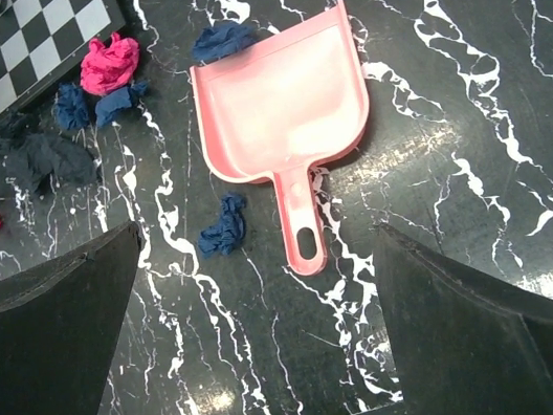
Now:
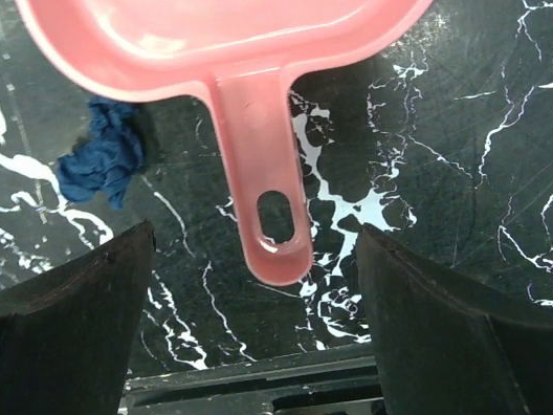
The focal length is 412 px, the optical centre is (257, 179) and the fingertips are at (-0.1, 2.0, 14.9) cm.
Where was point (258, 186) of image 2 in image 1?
[297, 227]
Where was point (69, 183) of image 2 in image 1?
[203, 239]
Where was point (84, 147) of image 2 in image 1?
[214, 224]
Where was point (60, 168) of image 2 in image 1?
[200, 235]
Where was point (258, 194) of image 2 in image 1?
[297, 230]
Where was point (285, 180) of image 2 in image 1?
[311, 220]
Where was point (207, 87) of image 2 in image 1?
[273, 174]
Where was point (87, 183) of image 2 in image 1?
[212, 240]
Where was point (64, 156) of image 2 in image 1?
[203, 228]
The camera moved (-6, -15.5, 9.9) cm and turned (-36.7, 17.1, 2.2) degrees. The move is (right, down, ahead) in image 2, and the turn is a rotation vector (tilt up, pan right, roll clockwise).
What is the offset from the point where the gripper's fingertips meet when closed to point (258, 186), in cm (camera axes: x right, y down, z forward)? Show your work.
In image 1: (297, 227)
Lens distortion: small
Without the rotation = (297, 227) rotated by (36.7, -17.1, -2.2) degrees = (161, -63)
Shift in y = -63 − 186 = -249 px
Pixels from centre = -63 − 179 = -242 px
Depth = (focal length × move down − pixels from centre × move ahead) / shift = (412 × (-15.5) − (-242) × 9.9) / (-249) = (-6386 − (-2395.8)) / (-249) = -3990.2 / (-249) = 16.0 cm
Right of the camera = (x − centre x) × depth / focal length = (258 − 257) × 16.0 / 412 = 0.0 cm
Down from the camera = (y − centre y) × depth / focal length = (186 − 179) × 16.0 / 412 = 0.3 cm
From the fingertips = (right, down, depth) − fingertips = (0.0, 0.3, 16.0) − (-0.1, 2.0, 14.9) = (0.1, -1.7, 1.1) cm
Between the fingers? no
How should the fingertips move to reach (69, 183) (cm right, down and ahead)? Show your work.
In image 1: (203, 239)
Lens distortion: small
Without the rotation = (203, 239) rotated by (36.7, -17.1, -2.2) degrees = (44, -49)
Shift in y = -49 − 183 = -232 px
Pixels from centre = -49 − 179 = -228 px
Depth = (focal length × move down − pixels from centre × move ahead) / shift = (412 × (-15.5) − (-228) × 9.9) / (-232) = (-6386 − (-2257.2)) / (-232) = -4128.8 / (-232) = 17.8 cm
Right of the camera = (x − centre x) × depth / focal length = (69 − 257) × 17.8 / 412 = -8.1 cm
Down from the camera = (y − centre y) × depth / focal length = (183 − 179) × 17.8 / 412 = 0.2 cm
From the fingertips = (right, down, depth) − fingertips = (-8.1, 0.2, 17.8) − (-0.1, 2.0, 14.9) = (-8.0, -1.8, 2.9) cm
Between the fingers? no
